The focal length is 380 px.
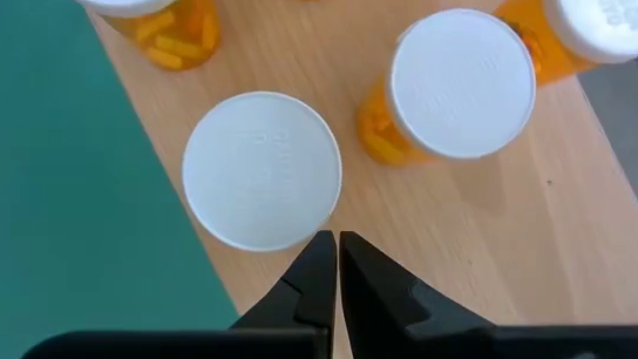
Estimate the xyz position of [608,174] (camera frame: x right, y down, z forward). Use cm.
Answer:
(14.1, -0.3, 18.8)

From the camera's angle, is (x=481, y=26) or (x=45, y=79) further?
(x=45, y=79)

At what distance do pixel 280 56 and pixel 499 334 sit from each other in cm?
16.0

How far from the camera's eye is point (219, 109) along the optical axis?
0.10 meters

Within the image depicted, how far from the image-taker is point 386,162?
6.82 inches

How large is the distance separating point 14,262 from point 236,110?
0.462 feet

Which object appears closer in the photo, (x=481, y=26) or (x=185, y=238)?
(x=481, y=26)

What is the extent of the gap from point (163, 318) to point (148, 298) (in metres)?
0.01

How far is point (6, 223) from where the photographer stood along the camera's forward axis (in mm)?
165

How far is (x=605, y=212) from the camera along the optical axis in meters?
0.19

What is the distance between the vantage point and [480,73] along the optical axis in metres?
0.11

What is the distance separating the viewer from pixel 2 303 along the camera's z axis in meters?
0.16

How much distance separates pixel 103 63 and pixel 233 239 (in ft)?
0.40

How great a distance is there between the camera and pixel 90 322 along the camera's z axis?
0.542ft

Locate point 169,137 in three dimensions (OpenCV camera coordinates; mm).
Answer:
(-67, -19, 167)

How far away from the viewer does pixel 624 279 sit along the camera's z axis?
0.19 m

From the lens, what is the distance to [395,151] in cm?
16.2

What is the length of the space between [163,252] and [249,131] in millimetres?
95

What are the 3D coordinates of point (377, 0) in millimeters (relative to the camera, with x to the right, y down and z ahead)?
(27, -84, 181)

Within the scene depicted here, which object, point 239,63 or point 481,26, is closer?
point 481,26

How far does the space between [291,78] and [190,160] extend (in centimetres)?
8.7
